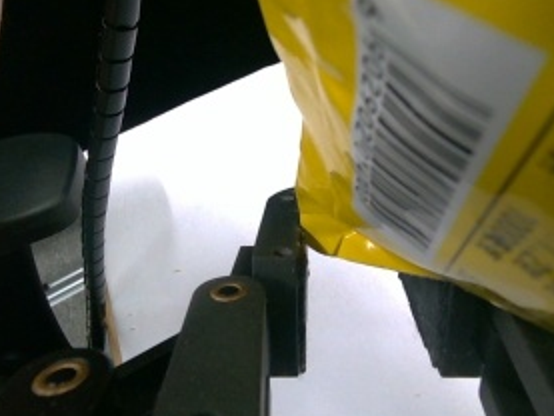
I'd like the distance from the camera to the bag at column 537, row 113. about 3.7 cm
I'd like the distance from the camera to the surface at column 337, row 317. about 21.9 cm
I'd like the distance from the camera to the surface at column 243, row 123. about 36.0 cm
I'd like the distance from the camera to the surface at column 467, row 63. about 3.8 cm
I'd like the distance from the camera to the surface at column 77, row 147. about 28.4 cm
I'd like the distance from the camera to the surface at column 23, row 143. about 28.4 cm
